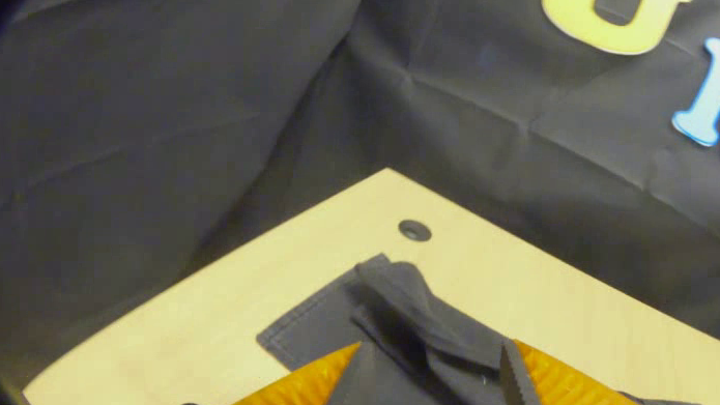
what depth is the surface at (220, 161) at About 1087 mm.
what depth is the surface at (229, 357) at About 309 mm.
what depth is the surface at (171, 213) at About 976 mm.
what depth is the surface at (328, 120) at About 1304 mm.
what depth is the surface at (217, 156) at About 1060 mm.
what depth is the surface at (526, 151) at About 824 mm.
